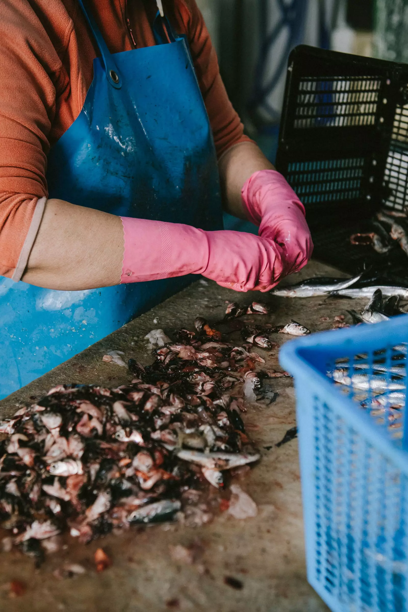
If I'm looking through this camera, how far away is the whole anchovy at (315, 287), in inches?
48.2 in
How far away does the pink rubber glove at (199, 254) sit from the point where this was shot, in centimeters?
103.6 cm
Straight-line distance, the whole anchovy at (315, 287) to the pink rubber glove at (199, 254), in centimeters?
26.1 cm
